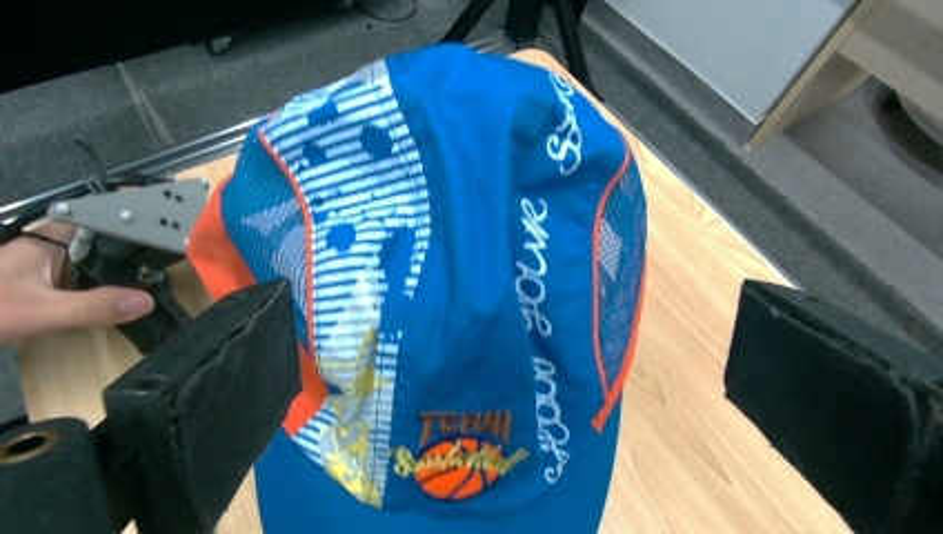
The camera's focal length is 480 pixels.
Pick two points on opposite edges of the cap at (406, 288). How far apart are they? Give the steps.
True span ≈ 17.6 cm
Edges: (207, 288), (641, 288)
Apparent span = 641 - 207 = 434 px
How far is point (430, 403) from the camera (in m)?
0.147
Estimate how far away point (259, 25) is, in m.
1.422
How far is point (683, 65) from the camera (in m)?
1.466
